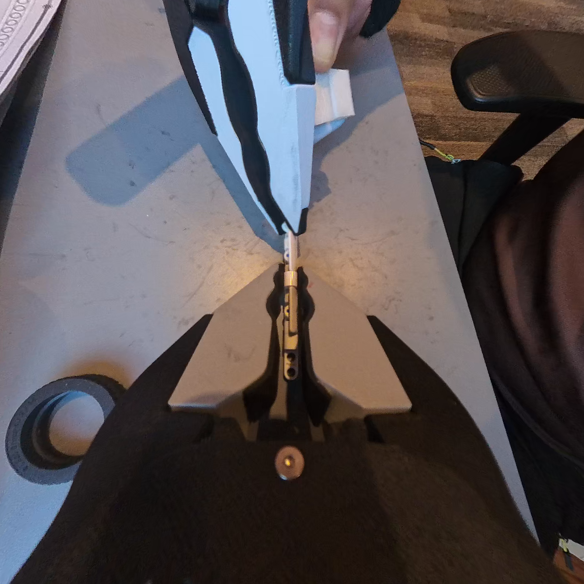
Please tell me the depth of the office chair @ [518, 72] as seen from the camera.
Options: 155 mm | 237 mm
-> 237 mm
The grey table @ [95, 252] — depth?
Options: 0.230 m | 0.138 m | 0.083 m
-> 0.138 m
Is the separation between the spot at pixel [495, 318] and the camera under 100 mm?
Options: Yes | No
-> No
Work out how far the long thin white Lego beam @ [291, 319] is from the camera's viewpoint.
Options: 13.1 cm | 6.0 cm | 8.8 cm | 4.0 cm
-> 13.1 cm
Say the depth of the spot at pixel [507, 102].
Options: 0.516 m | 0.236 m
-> 0.236 m
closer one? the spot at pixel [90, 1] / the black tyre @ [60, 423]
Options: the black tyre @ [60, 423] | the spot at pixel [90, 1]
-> the black tyre @ [60, 423]
